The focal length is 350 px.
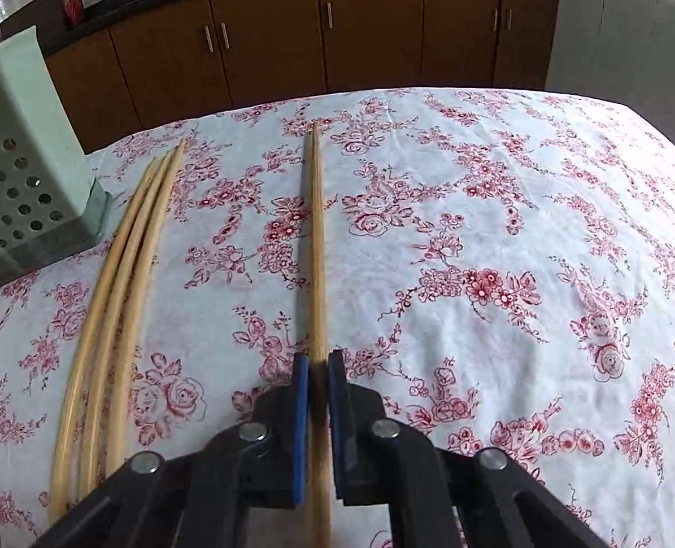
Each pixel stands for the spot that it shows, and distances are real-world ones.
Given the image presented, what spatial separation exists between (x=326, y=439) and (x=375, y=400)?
2.8 cm

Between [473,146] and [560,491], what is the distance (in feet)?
0.73

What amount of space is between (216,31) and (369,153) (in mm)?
1124

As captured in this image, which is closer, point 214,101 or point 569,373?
point 569,373

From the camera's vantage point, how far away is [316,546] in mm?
86

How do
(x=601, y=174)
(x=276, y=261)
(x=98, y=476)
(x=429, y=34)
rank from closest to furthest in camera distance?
1. (x=98, y=476)
2. (x=276, y=261)
3. (x=601, y=174)
4. (x=429, y=34)

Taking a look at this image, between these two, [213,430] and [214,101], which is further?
[214,101]

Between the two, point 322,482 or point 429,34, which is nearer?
point 322,482

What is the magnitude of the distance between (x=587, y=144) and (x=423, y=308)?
0.26 meters

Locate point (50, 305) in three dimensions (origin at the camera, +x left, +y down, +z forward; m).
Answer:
(0.165, 0.017, 0.149)

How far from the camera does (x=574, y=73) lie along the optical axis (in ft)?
3.73

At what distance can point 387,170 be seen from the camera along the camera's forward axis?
8.18 inches

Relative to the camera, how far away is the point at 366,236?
0.17 metres

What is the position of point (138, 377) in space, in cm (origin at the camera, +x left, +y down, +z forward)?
(8.4, 4.4, 12.5)

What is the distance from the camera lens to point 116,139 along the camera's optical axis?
110.6cm

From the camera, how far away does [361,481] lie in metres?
0.07

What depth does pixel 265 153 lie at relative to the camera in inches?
8.91

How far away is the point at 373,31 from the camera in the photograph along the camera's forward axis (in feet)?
3.50

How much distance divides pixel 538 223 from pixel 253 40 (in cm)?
121.2

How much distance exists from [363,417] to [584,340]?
11.7 cm

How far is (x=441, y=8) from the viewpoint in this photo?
1.02 metres

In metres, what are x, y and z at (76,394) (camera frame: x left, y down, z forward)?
(0.115, 0.054, 0.115)

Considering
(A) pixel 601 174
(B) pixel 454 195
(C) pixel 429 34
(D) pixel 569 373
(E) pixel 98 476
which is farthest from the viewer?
(C) pixel 429 34
